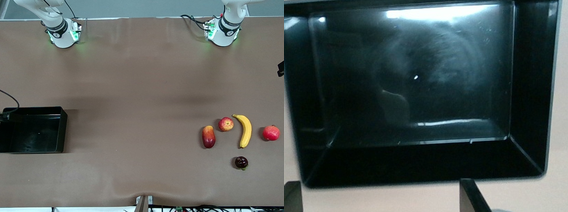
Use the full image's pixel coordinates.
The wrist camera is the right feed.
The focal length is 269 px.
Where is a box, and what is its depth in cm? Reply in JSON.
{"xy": [418, 87], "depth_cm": 42.0}
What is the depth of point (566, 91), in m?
0.42
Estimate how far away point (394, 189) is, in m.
0.47
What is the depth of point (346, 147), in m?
0.44
